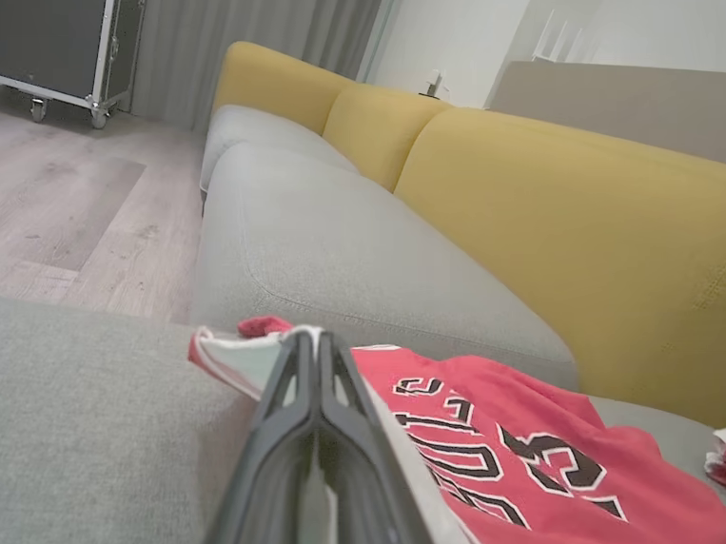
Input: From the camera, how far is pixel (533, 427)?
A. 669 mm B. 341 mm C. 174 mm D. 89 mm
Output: B
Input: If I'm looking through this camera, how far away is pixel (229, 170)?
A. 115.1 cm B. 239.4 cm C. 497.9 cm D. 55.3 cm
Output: A
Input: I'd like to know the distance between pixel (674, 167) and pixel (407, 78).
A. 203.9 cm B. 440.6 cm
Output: A
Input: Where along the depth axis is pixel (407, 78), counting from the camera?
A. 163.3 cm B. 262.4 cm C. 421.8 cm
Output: B
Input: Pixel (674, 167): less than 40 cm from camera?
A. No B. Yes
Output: A
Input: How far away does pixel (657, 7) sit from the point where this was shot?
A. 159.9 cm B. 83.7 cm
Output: A
